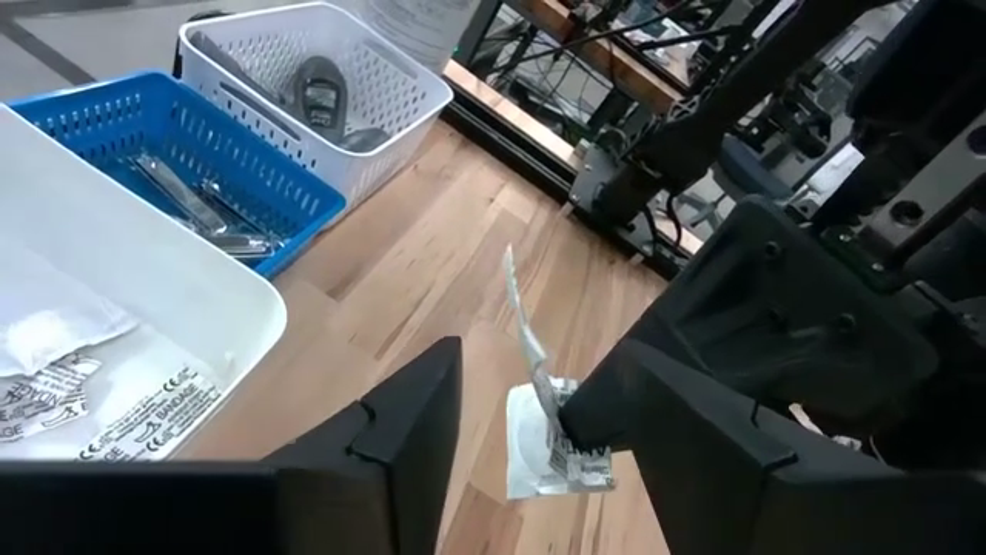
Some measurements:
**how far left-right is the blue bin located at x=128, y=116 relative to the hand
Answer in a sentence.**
The left/right gap between the gripper fingers and the blue bin located at x=128, y=116 measures 24.6 centimetres to the left.

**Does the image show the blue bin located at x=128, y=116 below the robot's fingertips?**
No.

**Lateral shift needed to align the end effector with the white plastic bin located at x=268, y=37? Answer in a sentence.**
The arm's lateral step to align the jaws with the white plastic bin located at x=268, y=37 is 19.7 centimetres to the left.

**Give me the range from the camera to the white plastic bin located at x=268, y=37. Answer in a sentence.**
Looking through the camera, the white plastic bin located at x=268, y=37 is about 40.3 centimetres away.

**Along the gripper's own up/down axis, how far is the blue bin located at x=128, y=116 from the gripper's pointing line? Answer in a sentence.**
In end-effector coordinates, the vertical delta from the gripper's pointing axis to the blue bin located at x=128, y=116 is 4.7 centimetres up.

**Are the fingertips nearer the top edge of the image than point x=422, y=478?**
Yes.

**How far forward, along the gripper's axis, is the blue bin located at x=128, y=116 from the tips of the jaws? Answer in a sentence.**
Measured along the approach axis, the fingertips are short of the blue bin located at x=128, y=116 by 23.5 centimetres.

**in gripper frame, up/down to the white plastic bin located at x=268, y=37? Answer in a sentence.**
In the wrist view, the vertical jog that puts the tool tip in line with the white plastic bin located at x=268, y=37 is 10.5 centimetres up.

